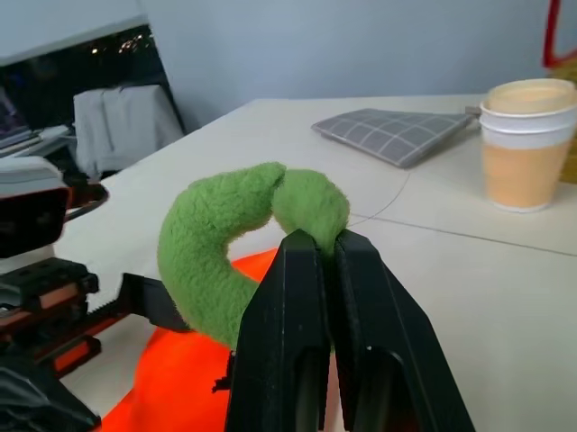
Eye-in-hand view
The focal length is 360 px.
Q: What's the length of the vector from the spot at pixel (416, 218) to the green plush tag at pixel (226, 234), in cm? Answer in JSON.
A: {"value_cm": 27.0}
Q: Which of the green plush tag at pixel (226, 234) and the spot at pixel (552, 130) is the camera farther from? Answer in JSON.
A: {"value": "spot at pixel (552, 130)"}
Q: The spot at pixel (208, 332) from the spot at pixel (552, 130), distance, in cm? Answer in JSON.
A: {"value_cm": 32.5}
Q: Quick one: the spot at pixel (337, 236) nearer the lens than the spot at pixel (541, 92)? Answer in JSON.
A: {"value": true}
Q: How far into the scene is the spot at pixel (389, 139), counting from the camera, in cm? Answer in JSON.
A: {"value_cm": 46.2}
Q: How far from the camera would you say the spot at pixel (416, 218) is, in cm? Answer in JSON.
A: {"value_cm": 33.9}
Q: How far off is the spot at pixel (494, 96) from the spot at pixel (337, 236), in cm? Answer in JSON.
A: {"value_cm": 32.0}
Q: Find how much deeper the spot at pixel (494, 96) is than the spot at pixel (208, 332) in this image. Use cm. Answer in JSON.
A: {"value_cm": 22.9}
